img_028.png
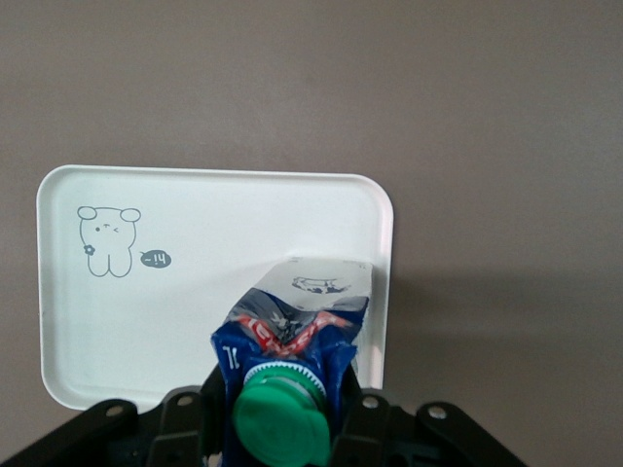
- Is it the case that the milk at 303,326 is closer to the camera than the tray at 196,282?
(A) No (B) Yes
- (B) Yes
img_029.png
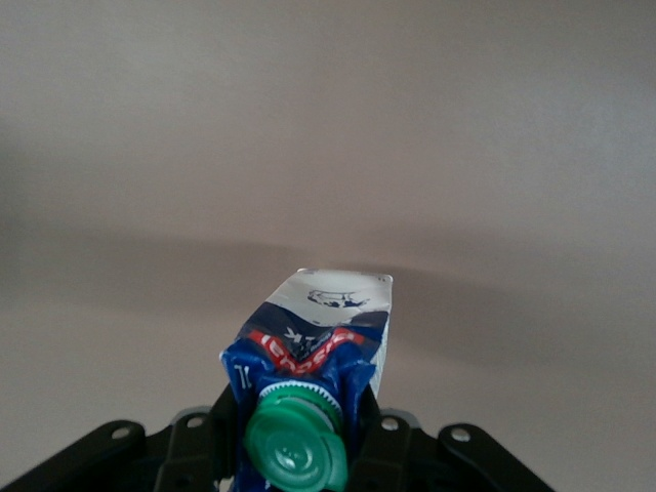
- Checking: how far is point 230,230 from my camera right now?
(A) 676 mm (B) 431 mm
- (B) 431 mm
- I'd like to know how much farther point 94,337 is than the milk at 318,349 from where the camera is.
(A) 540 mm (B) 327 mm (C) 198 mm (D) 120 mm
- (B) 327 mm
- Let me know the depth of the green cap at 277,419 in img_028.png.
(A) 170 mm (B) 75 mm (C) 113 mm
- (C) 113 mm
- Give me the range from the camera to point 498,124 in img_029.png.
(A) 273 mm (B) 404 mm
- (B) 404 mm
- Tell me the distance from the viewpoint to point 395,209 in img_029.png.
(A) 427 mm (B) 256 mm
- (A) 427 mm
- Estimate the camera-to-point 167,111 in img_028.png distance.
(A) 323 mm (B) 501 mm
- (A) 323 mm
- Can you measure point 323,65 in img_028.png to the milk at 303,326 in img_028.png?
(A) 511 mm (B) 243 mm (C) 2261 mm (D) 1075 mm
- (B) 243 mm
